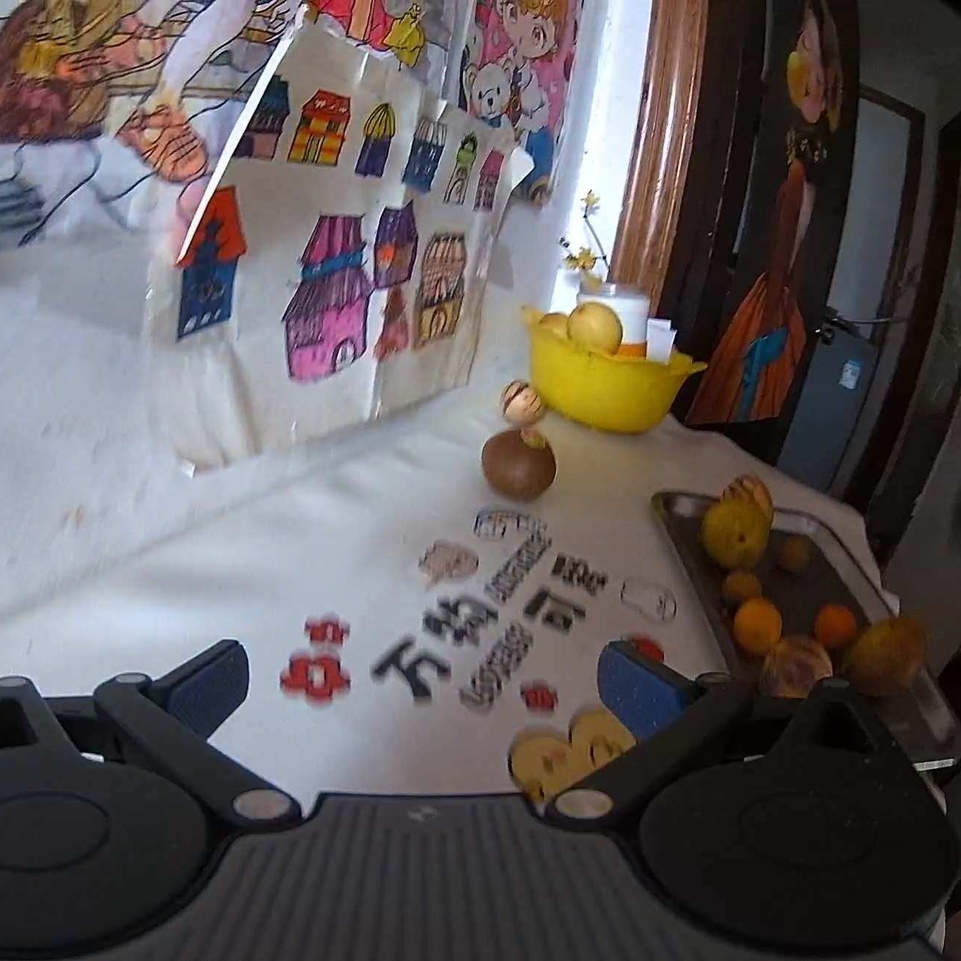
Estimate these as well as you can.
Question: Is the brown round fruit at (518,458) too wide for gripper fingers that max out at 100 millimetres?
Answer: no

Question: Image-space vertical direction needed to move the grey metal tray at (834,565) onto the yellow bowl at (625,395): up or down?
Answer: up

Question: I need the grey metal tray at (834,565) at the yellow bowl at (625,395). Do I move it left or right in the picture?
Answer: left

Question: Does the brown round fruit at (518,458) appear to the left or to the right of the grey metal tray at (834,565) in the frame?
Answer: left

